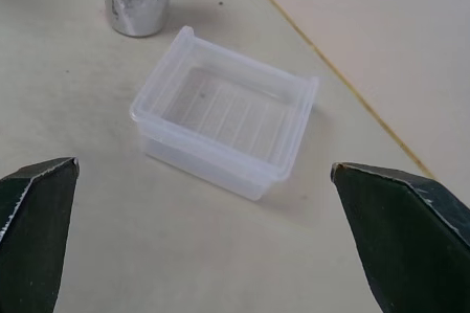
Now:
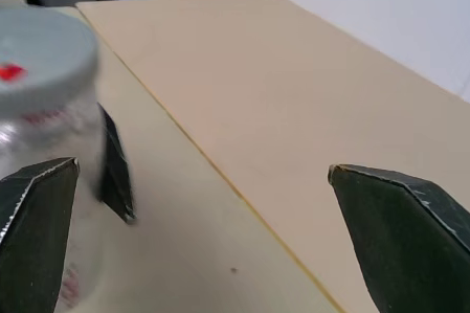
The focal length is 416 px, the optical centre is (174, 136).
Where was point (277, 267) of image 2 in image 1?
[249, 16]
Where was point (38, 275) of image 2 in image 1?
on the gripper
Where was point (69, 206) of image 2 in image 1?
on the gripper
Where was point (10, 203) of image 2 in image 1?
on the gripper
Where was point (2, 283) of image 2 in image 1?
on the gripper
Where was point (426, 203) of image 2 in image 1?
on the gripper
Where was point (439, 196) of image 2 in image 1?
on the gripper
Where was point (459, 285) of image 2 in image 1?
on the gripper
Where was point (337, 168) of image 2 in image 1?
on the gripper
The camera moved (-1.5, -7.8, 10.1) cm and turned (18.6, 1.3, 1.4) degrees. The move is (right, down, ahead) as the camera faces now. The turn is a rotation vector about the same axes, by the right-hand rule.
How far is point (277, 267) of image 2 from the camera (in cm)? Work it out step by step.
In image 1: (249, 16)
Lens distortion: small
With the camera's turn undone = (249, 16) rotated by (-18.6, -1.3, -1.4) degrees = (235, 153)
Parallax in y = 153 - 267 = -114 px
Pixels from centre = 153 - 136 = 17 px
Depth = (focal length · move down - pixels from centre · move ahead) / parallax = (416 · (-7.8) - 17 · 10.1) / (-114) = (-3244.8 - 171.7) / (-114) = -3416.5 / (-114) = 30.0 cm
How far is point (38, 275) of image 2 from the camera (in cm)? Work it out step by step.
In image 1: it moves with the camera, so can't triangulate
Depth by eye ≈ 7.3 cm
